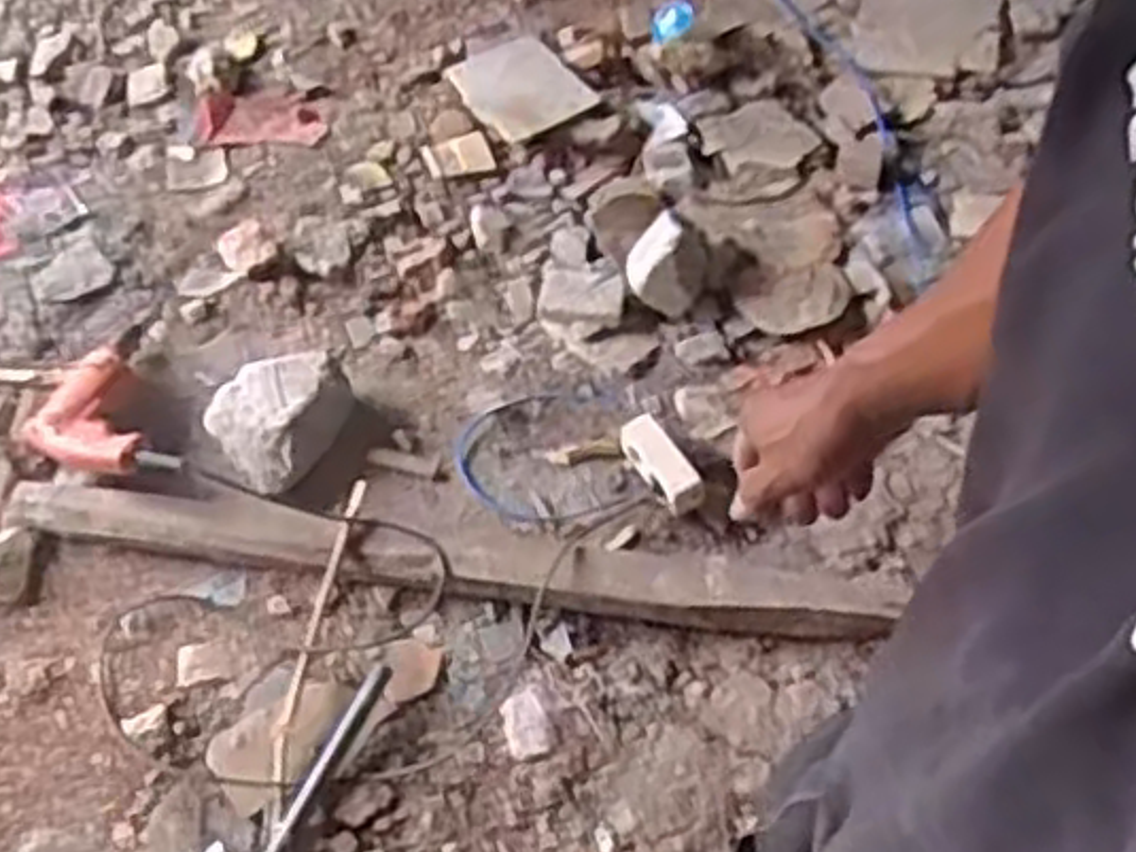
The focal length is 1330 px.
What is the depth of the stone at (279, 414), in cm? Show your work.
Edges: (227, 461), (338, 363)
Actual size ~ 17.1 cm
Size in the image = sqrt((338 - 227)**2 + (461 - 363)**2) = 148 px
Distance = focal length * actual size / size in the image = 1330 * 17.1 / 148 = 153.7 cm
